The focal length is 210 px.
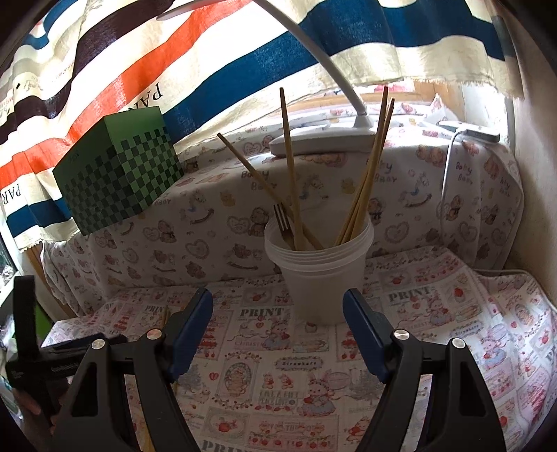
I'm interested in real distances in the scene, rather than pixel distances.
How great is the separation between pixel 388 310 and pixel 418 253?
10.2 centimetres

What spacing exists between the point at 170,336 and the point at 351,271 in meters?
0.138

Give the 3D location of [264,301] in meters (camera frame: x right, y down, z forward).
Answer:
(-0.018, 0.083, 0.255)

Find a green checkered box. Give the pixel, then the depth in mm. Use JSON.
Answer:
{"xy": [115, 174], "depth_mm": 192}

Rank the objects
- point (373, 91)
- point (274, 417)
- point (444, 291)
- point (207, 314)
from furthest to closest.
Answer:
point (373, 91), point (444, 291), point (274, 417), point (207, 314)

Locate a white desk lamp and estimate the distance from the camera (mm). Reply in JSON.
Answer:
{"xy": [327, 139], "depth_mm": 199}

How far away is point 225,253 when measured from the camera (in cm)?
27.7

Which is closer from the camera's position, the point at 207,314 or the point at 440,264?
the point at 207,314

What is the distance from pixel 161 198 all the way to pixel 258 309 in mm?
186

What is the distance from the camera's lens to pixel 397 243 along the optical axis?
0.829 feet

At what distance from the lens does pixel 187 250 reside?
0.277m

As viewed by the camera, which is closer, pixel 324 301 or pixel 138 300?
pixel 324 301

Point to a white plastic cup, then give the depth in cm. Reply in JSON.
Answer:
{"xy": [322, 275], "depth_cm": 15.6}

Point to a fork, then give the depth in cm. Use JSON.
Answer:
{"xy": [282, 223], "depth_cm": 20.9}

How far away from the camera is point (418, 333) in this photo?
15.8cm

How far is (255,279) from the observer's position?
291 mm

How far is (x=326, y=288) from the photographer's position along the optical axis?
16.9cm

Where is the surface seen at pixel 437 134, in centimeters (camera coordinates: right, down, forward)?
(20.8, -13.1, 19.9)

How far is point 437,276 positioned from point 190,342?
264 mm

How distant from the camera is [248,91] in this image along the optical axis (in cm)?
26.2

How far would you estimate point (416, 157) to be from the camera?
0.190m
